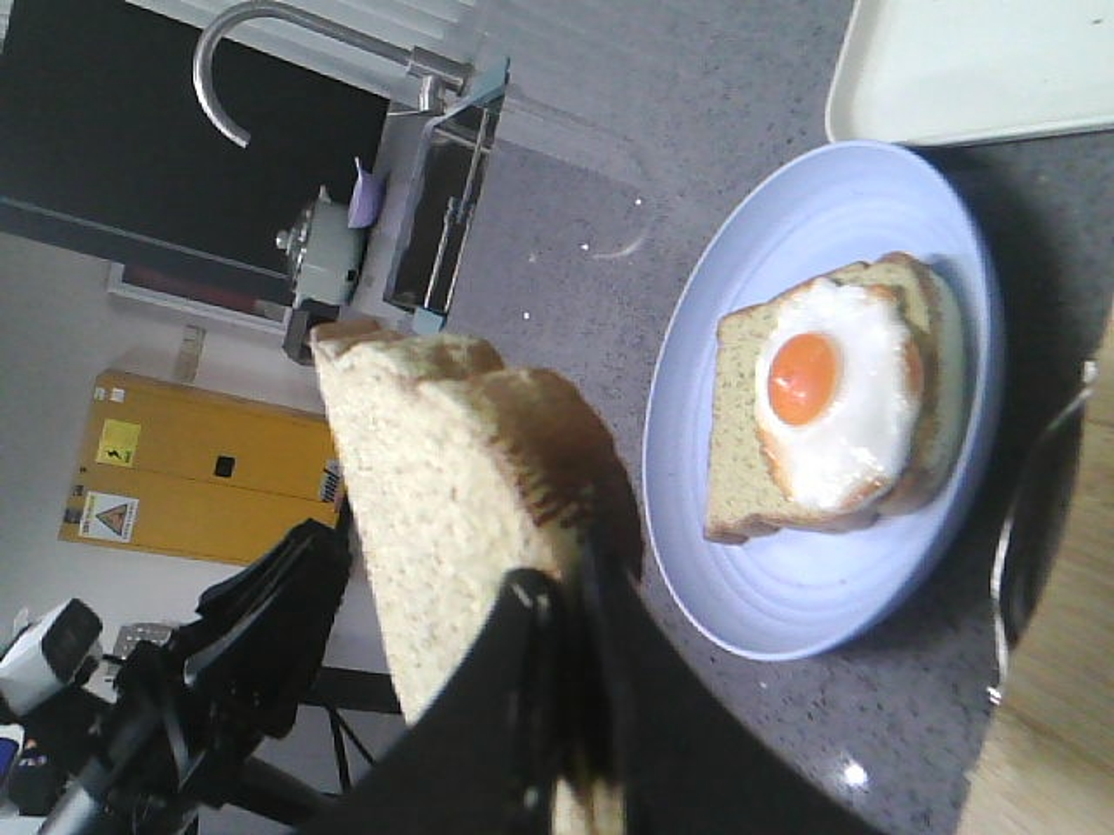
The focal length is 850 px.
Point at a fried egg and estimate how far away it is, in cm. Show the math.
Pixel: (838, 373)
Edges: (838, 286), (838, 512)
Size in the image = 512 - 286 = 226 px
True size: about 9.1 cm
Distance = focal length * true size / size in the image = 850 * 9.1 / 226 = 34.2 cm
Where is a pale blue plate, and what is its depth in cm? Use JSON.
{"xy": [787, 595], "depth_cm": 36.5}
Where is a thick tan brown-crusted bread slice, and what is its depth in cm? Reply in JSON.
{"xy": [749, 505], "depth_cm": 36.9}
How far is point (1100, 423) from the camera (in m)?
0.25
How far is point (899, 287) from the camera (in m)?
0.31
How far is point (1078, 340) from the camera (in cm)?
27.3
